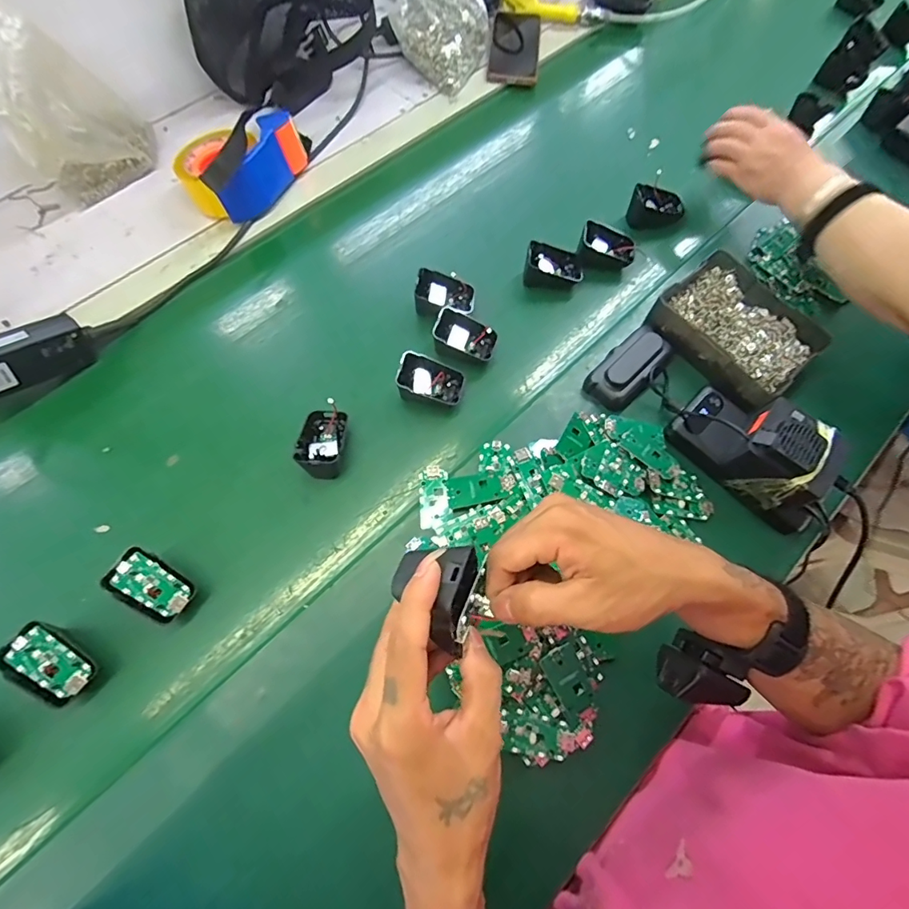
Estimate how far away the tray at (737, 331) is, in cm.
52.5
